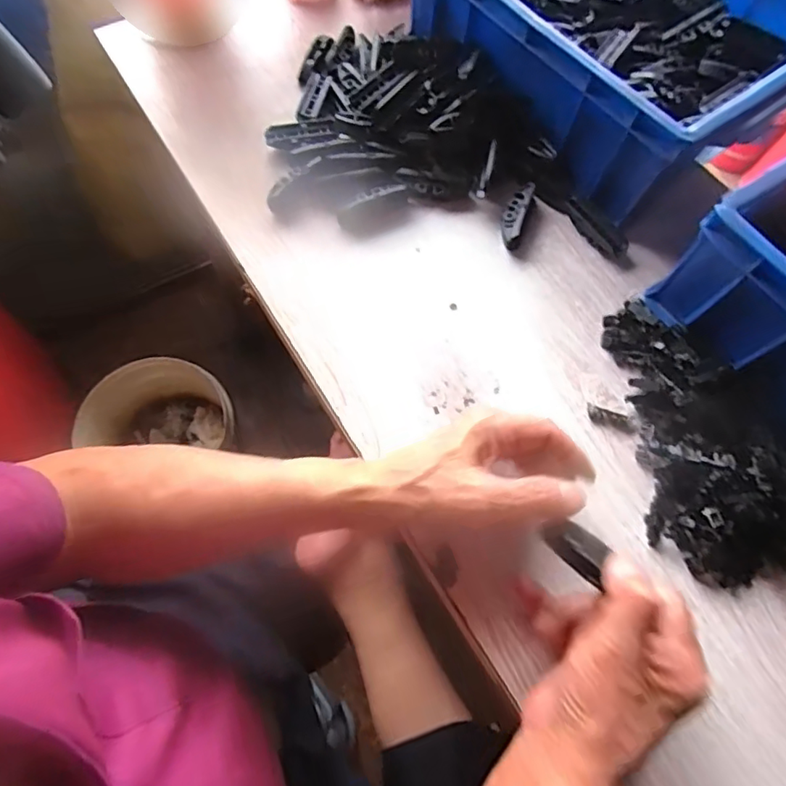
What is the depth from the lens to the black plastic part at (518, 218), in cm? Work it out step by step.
Edges: (531, 183), (507, 251)
Actual span across the view ≈ 6.8 cm
Span in pixels = sqrt((531 - 507)^2 + (251 - 183)^2) = 72 px
Focal length ≈ 540 px
Depth = focal length * actual span / span in pixels = 540 * 6.8 / 72 = 51.0 cm
